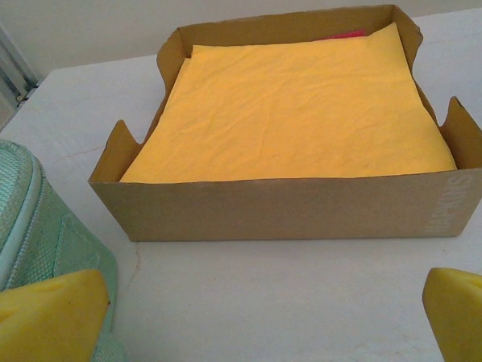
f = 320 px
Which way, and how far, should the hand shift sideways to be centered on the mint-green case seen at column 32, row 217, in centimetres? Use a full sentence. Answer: Measured sideways from the fingers, the position of the mint-green case seen at column 32, row 217 is 9.0 cm to the left.
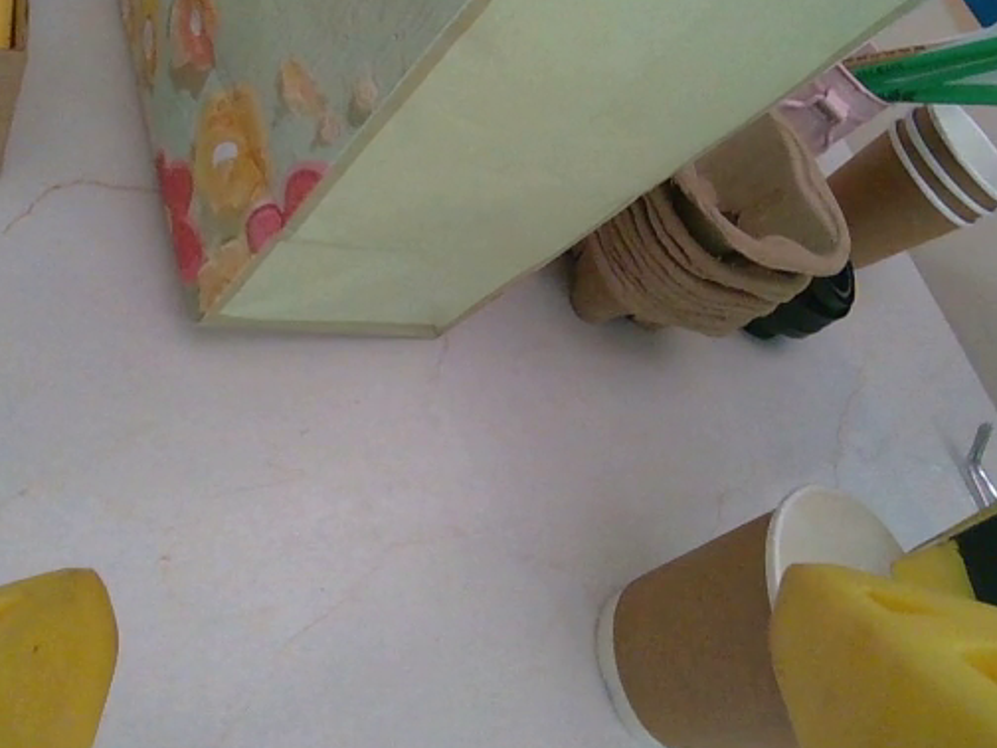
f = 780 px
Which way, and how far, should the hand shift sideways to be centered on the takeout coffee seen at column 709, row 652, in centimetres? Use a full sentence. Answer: Measured sideways from the fingers, the position of the takeout coffee seen at column 709, row 652 is 8.8 cm to the right.
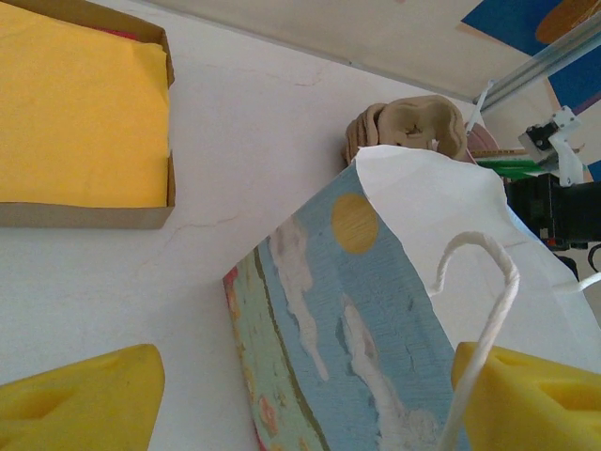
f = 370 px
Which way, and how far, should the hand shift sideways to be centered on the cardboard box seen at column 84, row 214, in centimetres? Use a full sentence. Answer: Measured sideways from the fingers, the position of the cardboard box seen at column 84, row 214 is 18.3 cm to the left.
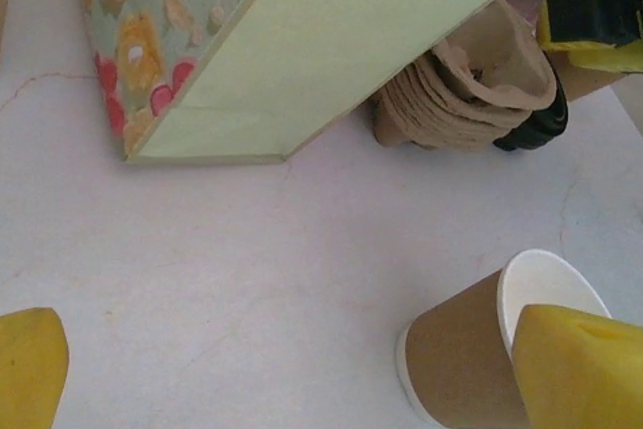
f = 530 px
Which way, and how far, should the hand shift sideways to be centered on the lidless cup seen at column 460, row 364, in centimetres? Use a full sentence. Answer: Measured sideways from the fingers, the position of the lidless cup seen at column 460, row 364 is 8.7 cm to the right.
